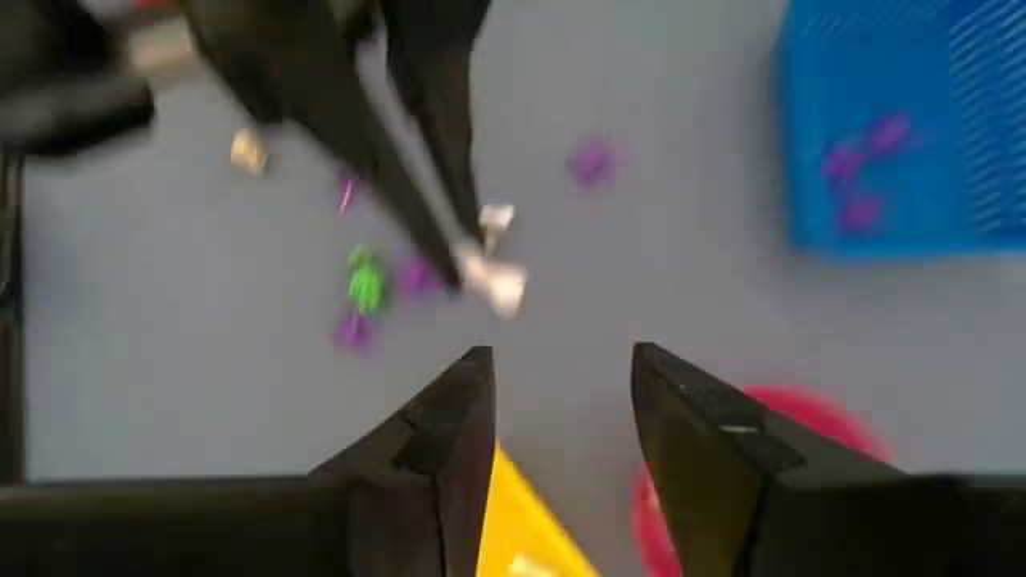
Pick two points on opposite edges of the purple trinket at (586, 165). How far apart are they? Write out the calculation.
True span: about 2.6 cm
Edge pixels: (573, 175), (609, 151)
Apparent span = sqrt((609 - 573)^2 + (175 - 151)^2) = 43 px
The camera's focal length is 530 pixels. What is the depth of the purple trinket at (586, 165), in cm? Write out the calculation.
Depth = focal length * true span / apparent span = 530 * 2.6 / 43 = 32.0 cm
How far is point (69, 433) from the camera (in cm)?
33.1
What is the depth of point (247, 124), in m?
0.341
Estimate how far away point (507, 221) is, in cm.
30.9
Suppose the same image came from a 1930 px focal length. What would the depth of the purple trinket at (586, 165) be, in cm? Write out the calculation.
Depth = focal length * true span / apparent span = 1930 * 2.6 / 43 = 116.7 cm
